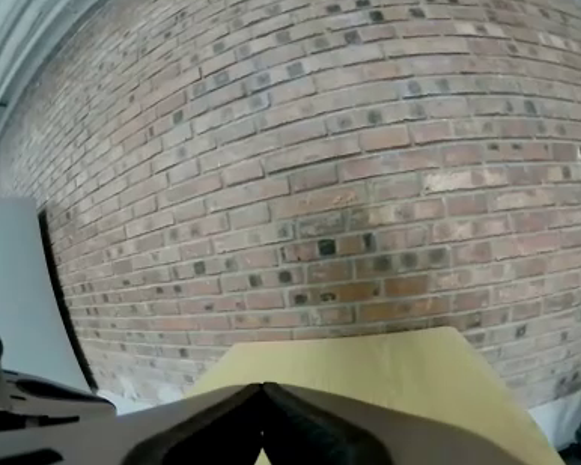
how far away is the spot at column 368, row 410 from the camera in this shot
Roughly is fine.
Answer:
Close to 7 centimeters.
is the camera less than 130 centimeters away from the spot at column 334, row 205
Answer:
yep
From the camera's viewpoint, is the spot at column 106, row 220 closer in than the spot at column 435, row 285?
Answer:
nope
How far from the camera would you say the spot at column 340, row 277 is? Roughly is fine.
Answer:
That's 56 centimeters.
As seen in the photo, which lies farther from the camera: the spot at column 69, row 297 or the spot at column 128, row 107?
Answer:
The spot at column 69, row 297 lies farther out.
